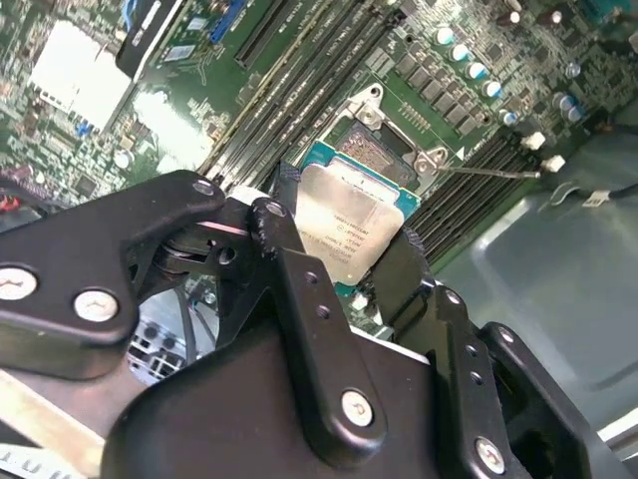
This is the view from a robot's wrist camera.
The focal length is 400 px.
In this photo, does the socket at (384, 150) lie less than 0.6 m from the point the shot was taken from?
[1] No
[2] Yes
[2] Yes
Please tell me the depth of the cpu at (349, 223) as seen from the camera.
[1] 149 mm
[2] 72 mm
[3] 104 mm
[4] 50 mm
[1] 149 mm
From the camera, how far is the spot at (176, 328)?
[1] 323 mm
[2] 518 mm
[1] 323 mm
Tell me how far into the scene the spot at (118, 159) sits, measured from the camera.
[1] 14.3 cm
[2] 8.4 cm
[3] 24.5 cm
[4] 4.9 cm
[3] 24.5 cm
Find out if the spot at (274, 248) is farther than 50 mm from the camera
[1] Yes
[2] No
[1] Yes
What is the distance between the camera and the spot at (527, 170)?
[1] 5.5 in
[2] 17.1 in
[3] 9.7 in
[3] 9.7 in
